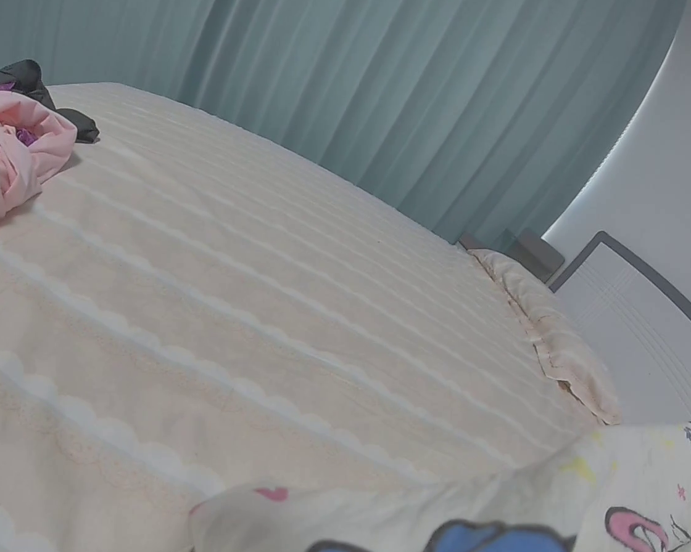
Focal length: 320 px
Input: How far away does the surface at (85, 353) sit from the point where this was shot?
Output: Roughly 15.4 centimetres.
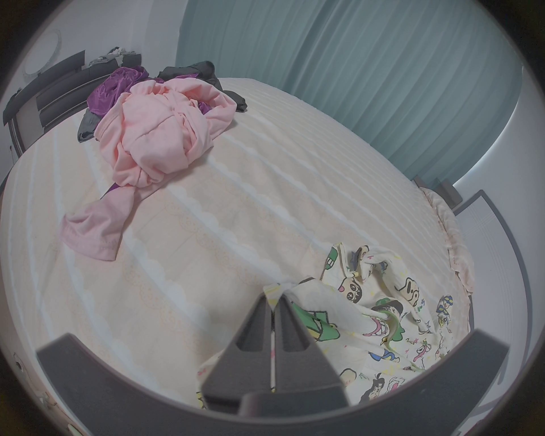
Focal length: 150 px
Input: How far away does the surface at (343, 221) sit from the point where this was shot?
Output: Roughly 23.7 centimetres.
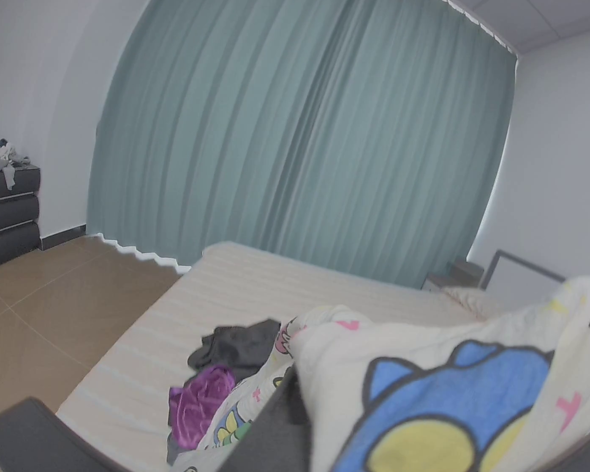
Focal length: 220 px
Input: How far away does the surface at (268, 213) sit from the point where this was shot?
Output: Roughly 149.4 centimetres.
